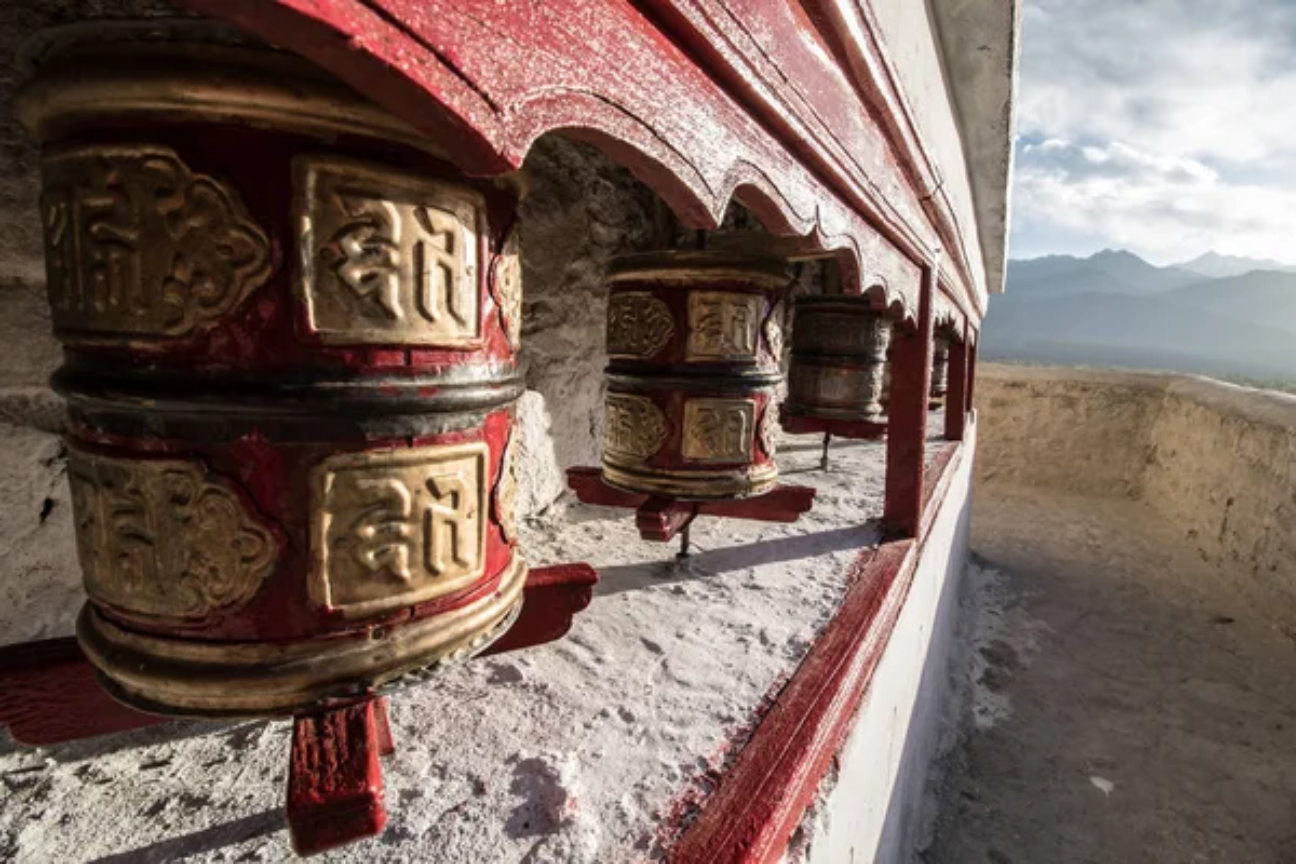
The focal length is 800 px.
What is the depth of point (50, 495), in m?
0.758
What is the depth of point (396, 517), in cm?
44.3
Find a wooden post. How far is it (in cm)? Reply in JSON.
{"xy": [908, 420], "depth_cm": 152.0}
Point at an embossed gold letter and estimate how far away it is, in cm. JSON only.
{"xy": [387, 255], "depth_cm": 41.1}
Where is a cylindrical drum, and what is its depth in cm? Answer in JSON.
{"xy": [273, 379], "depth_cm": 40.3}
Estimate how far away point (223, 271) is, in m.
0.394
